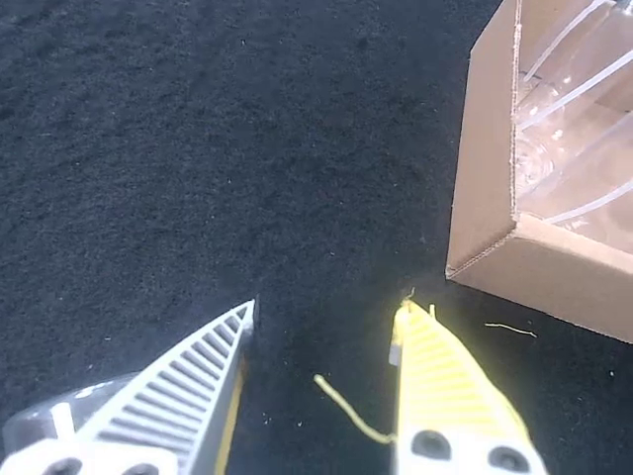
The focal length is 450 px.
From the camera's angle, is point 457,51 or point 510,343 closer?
point 510,343

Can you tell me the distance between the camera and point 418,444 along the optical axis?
7.7 centimetres

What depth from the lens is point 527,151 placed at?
23.1 centimetres

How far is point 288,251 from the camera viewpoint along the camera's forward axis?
0.182m

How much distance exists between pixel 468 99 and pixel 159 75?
15.2 cm

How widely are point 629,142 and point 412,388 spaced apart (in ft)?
0.785

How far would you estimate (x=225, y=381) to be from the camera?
9.6cm

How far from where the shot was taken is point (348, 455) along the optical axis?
15.7cm

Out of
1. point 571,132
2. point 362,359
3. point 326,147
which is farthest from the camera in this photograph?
point 571,132

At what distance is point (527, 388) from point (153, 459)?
0.158 m

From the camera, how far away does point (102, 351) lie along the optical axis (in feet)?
0.503

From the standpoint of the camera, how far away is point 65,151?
0.585ft

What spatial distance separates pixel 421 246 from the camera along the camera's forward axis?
196 mm

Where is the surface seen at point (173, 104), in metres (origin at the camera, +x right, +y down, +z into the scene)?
(-0.058, -0.056, 0.198)

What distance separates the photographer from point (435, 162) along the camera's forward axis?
216mm

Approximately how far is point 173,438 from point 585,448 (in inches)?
6.76

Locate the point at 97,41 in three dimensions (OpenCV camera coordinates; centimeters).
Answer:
(-9.3, -8.5, 20.2)

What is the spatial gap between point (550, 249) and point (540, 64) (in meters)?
0.140

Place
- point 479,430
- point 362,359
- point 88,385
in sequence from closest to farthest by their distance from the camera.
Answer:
point 479,430 → point 88,385 → point 362,359

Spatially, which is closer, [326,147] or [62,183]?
[62,183]

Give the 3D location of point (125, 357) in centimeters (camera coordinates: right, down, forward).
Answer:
(-6.2, 4.3, 15.4)

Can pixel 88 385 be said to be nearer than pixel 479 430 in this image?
No

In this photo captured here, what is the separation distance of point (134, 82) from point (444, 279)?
160 mm
